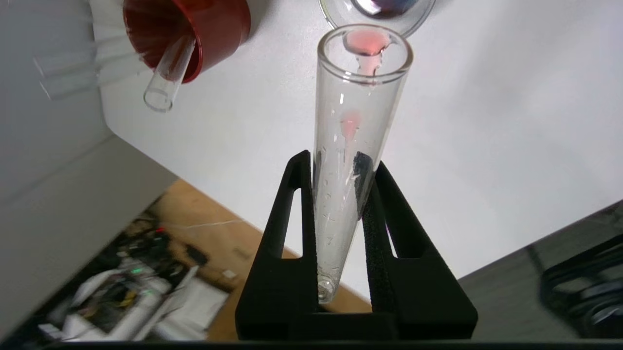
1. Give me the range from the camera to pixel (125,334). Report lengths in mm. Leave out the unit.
2279
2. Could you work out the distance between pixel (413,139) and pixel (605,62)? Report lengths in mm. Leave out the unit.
154
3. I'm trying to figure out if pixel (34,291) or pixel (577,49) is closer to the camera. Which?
pixel (577,49)
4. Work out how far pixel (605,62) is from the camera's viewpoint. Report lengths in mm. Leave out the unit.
228
